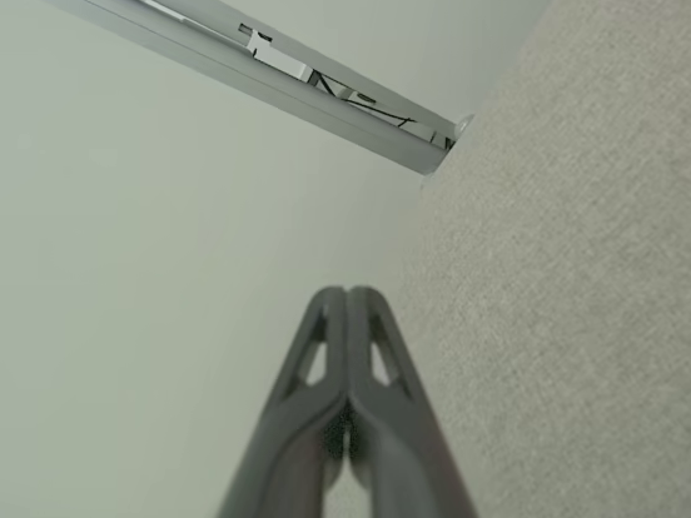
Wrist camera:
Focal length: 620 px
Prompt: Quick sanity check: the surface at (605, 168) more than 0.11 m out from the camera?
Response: yes

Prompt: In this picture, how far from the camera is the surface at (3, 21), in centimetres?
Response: 60.6 cm

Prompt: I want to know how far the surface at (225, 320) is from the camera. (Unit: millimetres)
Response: 822 mm

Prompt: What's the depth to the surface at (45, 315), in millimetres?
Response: 785 mm

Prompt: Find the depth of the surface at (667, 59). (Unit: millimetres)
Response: 223 mm

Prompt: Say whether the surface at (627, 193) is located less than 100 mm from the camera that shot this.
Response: no

